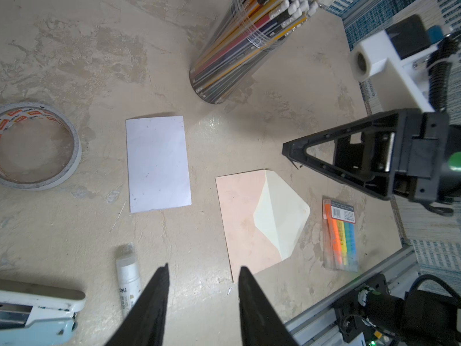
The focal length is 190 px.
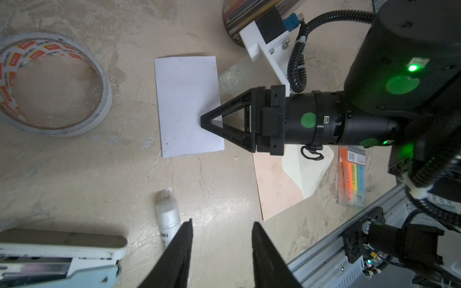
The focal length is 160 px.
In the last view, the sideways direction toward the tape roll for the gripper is left.
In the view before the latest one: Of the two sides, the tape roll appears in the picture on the left.
